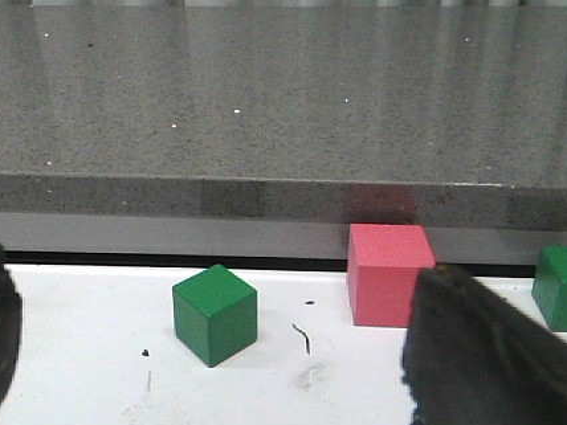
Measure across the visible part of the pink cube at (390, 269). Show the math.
Physical span ≈ 8.1 cm
Opposite edges: (389, 326), (391, 226)
Apparent span = √((391 - 389)² + (326 - 226)²) = 100 px
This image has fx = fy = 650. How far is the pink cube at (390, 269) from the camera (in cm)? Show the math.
Distance from the camera = focal length · physical span / apparent span = 650 · 8.1 / 100 = 52.6 cm
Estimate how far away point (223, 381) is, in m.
0.48
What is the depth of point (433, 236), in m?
0.57
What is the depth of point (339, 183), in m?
0.55
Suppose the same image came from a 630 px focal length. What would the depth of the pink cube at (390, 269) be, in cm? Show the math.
Distance from the camera = focal length · physical span / apparent span = 630 · 8.1 / 100 = 51.0 cm
